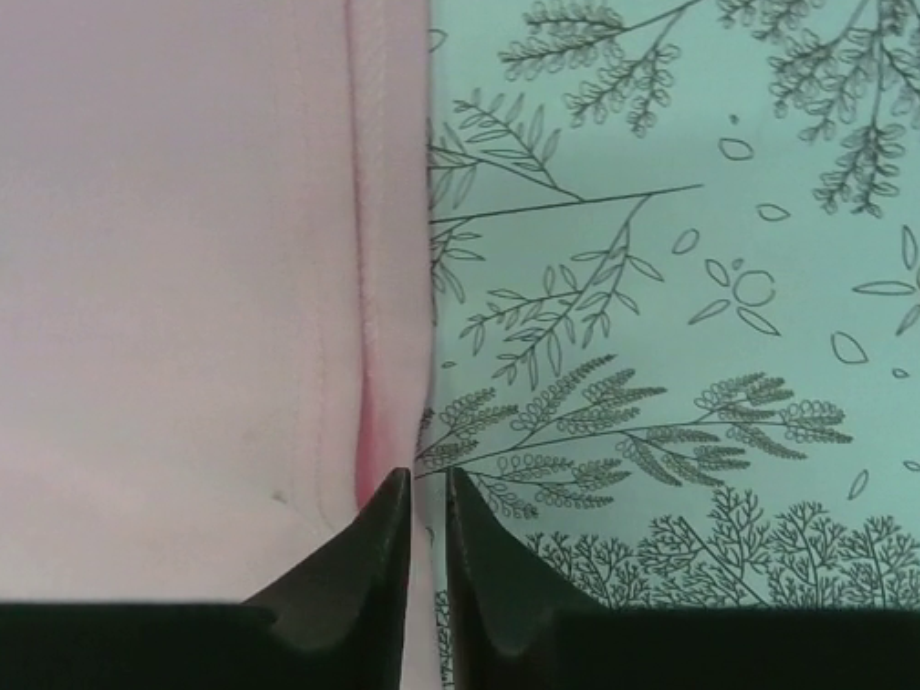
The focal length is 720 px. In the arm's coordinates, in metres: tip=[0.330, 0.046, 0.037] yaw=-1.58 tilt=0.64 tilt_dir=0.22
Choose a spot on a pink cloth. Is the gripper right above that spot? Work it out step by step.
Pink cloth: pixel (143, 331)
Going straight down, the gripper lands at: (446, 445)
Gap right in the image: about -0.077 m
Gap up in the image: about 0.026 m
Image right, in the arm's axes = (cos(yaw), sin(yaw)) = (cos(-1.58), sin(-1.58)) = (-0.009, -1.000)
Image up, in the arm's axes = (-sin(yaw), cos(yaw)) = (1.000, -0.009)
Move = gap right * image right + gap up * image up = -0.077 * (-0.009, -1.000) + 0.026 * (1.000, -0.009) = (0.027, 0.077) m
Target = tip + move = (0.330, 0.046) + (0.027, 0.077) = (0.357, 0.123) m
Length of the move = sqrt(0.027^2 + 0.077^2) = 0.082 m
Lined up (within 0.02 m)? 0.082 >= 0.02, so no
